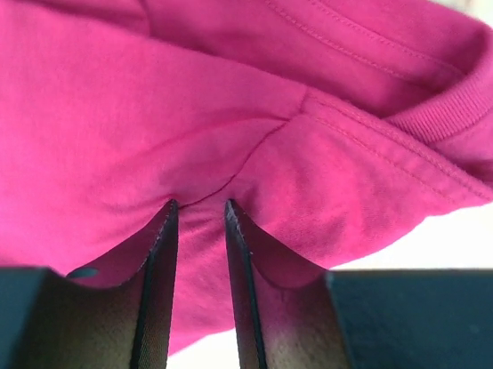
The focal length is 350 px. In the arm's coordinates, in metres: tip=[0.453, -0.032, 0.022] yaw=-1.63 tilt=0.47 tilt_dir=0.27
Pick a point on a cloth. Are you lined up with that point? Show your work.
Cloth: pixel (104, 85)
Going straight down, the gripper lands at: (201, 209)
Gap right in the picture ≈ -0.036 m
Gap up in the picture ≈ 0.053 m
Picture right, in the arm's axes = (cos(yaw), sin(yaw)) = (cos(-1.63), sin(-1.63)) = (-0.059, -0.998)
Picture up, in the arm's axes = (-sin(yaw), cos(yaw)) = (0.998, -0.059)
Move = gap right × picture right + gap up × picture up = -0.036 × (-0.059, -0.998) + 0.053 × (0.998, -0.059) = (0.055, 0.033) m
New position = tip + move = (0.453, -0.032) + (0.055, 0.033) = (0.508, 0.001) m
Length of the move = √(0.055² + 0.033²) = 0.064 m
Lined up (within 0.02 m)? 0.064 ≥ 0.02, so no
